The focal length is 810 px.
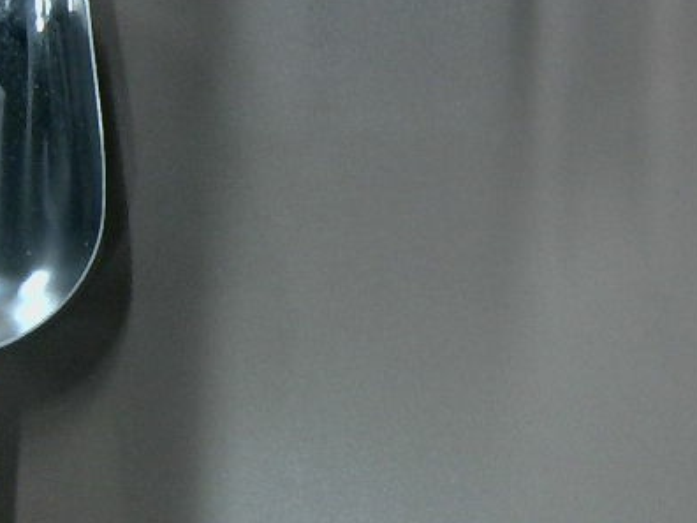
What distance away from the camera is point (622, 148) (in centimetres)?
32.9

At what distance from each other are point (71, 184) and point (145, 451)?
4.28 inches

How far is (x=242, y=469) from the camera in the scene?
334mm

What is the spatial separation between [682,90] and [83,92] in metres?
0.239

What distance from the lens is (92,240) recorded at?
296 millimetres

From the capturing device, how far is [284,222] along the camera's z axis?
33.1 cm

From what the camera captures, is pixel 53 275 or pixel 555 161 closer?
pixel 53 275

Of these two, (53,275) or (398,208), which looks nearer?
(53,275)

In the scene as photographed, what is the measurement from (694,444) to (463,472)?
3.85 inches

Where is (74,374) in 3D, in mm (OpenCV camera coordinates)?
(-106, 44, 333)

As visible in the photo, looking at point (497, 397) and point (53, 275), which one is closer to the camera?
point (53, 275)

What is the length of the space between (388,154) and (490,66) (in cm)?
5.6

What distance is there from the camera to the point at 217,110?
1.079ft

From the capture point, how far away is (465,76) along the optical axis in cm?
32.8

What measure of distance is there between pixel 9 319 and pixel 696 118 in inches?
10.87

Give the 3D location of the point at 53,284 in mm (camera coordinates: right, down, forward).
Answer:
(-104, 8, 300)

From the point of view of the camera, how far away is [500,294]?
13.05 inches

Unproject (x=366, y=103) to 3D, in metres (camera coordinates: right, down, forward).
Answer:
(0.007, -0.064, 0.329)

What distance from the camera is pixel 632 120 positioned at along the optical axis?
12.93 inches

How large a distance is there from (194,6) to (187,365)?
0.143m

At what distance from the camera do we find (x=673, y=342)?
0.332 m
